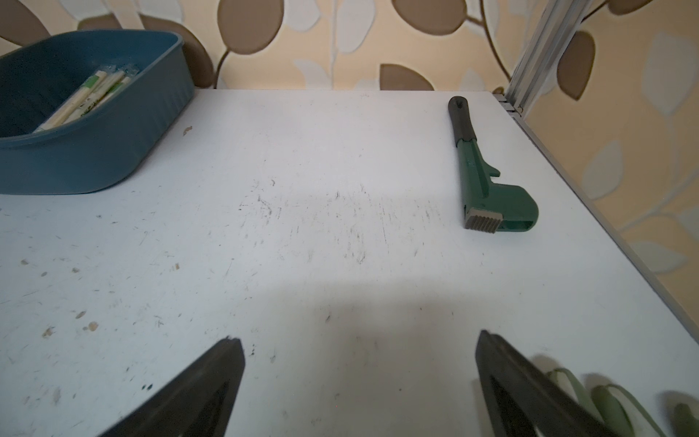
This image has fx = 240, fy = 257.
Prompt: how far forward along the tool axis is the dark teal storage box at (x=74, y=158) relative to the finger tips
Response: About 14.0 cm.

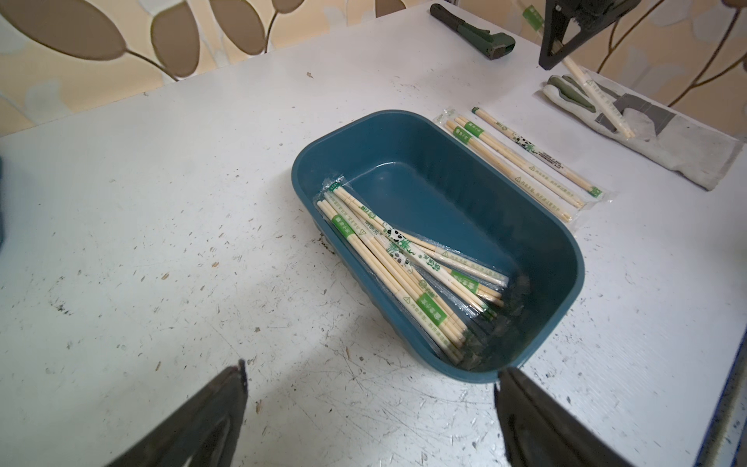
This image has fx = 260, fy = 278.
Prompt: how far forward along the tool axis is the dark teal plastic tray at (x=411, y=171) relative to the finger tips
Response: About 26.5 cm.

